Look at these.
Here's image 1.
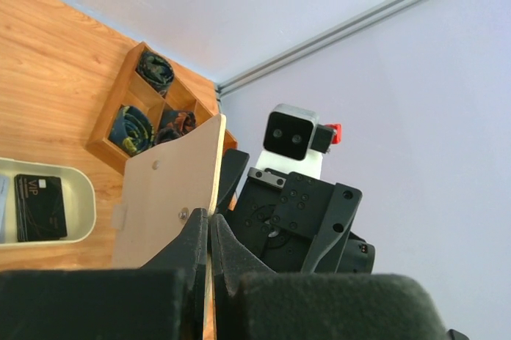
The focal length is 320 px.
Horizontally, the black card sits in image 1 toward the left.
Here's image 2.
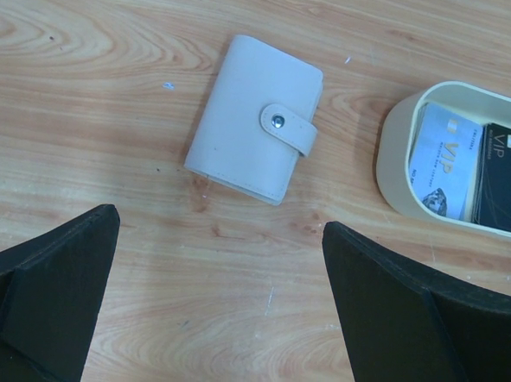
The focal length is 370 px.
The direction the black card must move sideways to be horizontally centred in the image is left.
